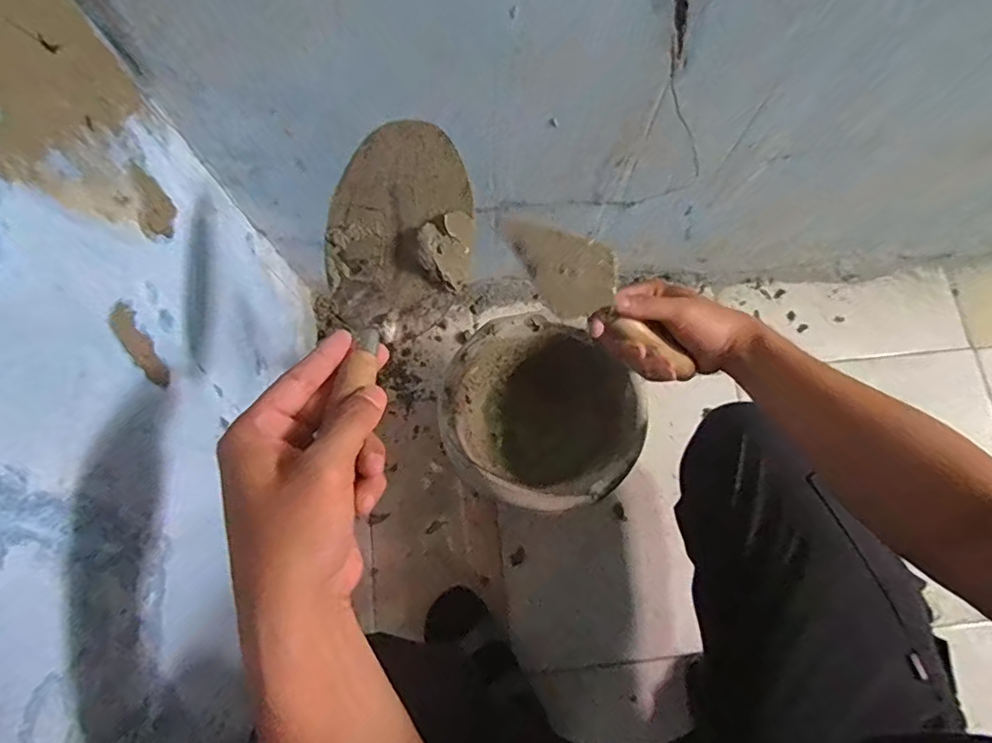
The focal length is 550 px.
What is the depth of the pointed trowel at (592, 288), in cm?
45.3
